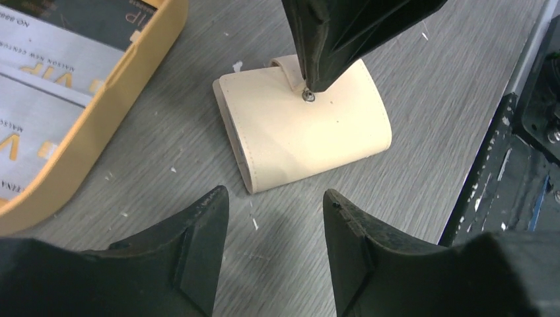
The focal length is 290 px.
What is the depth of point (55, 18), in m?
0.162
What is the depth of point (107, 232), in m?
0.148
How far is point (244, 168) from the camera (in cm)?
16.8
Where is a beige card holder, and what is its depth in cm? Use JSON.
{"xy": [296, 138], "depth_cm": 17.0}
